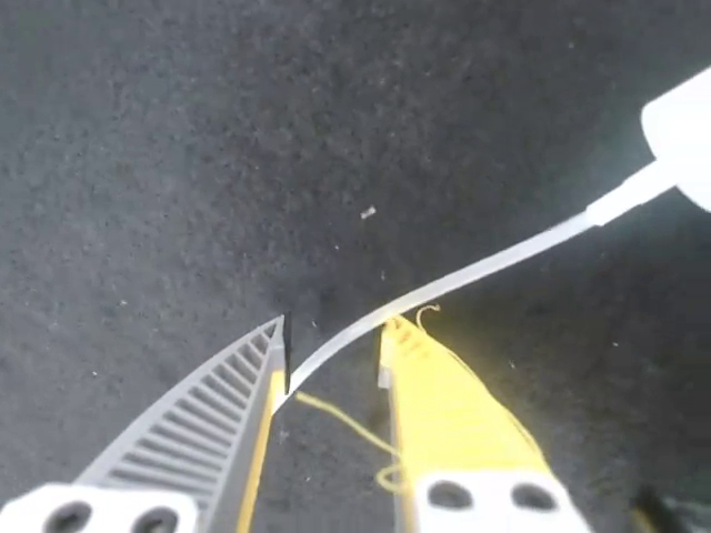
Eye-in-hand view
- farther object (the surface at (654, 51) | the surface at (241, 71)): The surface at (241, 71).
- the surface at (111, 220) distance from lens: 5.3 inches.
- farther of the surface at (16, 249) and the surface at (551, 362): The surface at (16, 249).
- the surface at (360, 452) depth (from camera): 5.2 inches.
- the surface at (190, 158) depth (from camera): 4.8 inches.
